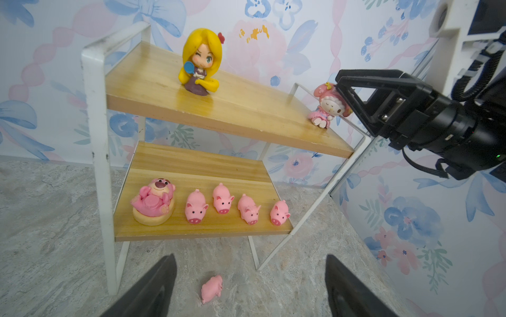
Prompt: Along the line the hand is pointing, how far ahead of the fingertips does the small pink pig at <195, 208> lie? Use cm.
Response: approximately 14.3 cm

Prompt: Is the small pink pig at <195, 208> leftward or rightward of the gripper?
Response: left

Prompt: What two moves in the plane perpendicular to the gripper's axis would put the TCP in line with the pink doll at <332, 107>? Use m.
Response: right 0.118 m and up 0.039 m

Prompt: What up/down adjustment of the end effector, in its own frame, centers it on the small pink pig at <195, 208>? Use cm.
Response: down 8.9 cm

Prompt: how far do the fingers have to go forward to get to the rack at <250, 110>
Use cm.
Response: approximately 15.4 cm

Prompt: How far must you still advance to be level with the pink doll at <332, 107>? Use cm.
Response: approximately 19.1 cm

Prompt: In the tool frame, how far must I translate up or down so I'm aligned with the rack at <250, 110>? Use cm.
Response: up 4.3 cm

